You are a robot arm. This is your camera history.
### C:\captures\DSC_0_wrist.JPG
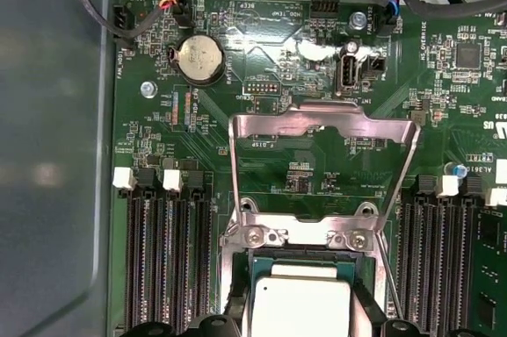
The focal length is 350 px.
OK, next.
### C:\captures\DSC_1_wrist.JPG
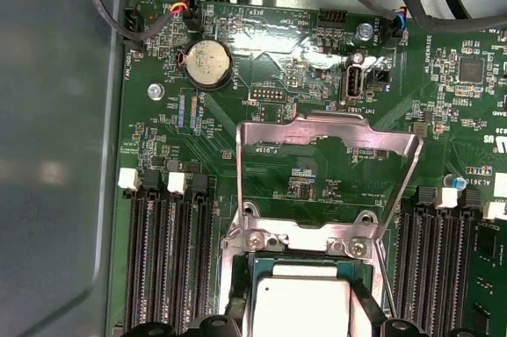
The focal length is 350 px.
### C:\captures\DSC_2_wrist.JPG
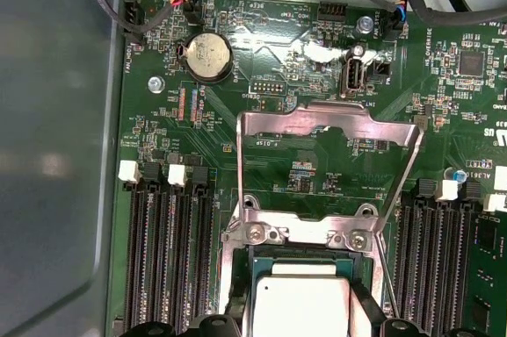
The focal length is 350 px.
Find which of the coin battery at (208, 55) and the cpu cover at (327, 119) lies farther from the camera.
the coin battery

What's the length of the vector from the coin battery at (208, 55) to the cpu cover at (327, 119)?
approximately 2.9 inches

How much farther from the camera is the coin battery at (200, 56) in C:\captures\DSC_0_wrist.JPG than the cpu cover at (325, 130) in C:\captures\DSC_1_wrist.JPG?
1.7 inches

